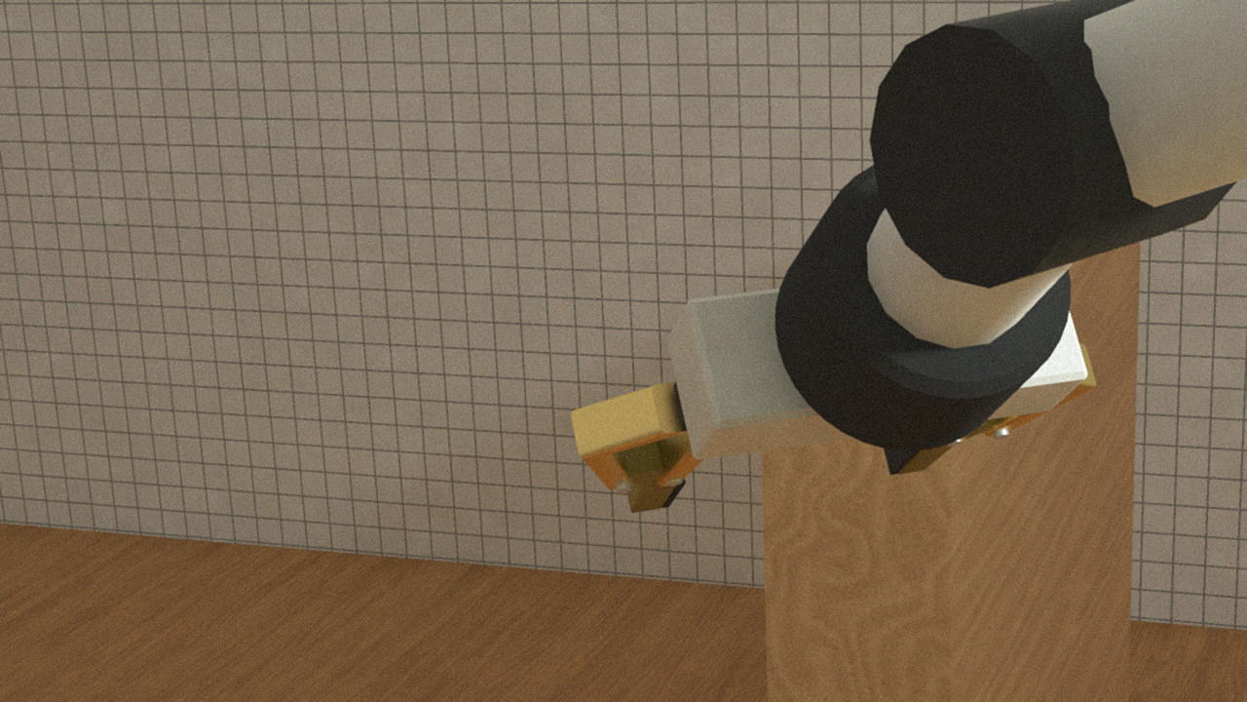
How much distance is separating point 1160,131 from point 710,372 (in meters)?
0.158

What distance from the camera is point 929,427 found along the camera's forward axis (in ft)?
1.694

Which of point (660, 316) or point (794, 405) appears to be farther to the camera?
point (660, 316)

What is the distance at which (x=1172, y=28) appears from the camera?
15.90 inches

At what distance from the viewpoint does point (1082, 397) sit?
5.566 feet

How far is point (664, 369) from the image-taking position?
8.495ft

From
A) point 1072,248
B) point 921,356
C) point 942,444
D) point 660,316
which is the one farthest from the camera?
point 660,316

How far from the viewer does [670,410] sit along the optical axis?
0.565 m

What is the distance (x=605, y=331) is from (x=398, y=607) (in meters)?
0.427

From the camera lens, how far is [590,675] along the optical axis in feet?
7.943

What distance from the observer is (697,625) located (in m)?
2.538

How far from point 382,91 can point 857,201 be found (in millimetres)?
2138

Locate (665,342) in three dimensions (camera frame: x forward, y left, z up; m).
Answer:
(2.579, -0.051, 0.010)

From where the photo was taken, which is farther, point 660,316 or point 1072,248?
point 660,316

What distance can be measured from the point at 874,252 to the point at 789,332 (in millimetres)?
38

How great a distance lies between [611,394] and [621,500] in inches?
5.50

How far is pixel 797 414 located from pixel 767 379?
1.2 cm

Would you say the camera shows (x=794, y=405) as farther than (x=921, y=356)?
Yes

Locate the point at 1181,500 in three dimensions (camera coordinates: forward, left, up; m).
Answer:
(2.437, -0.639, -0.171)

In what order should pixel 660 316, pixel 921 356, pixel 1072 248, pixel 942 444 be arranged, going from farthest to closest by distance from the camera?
pixel 660 316
pixel 942 444
pixel 921 356
pixel 1072 248

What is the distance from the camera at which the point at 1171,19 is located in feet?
1.328

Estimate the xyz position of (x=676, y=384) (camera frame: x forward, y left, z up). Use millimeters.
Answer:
(564, -14, -9)

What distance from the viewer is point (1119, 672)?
1.975 meters
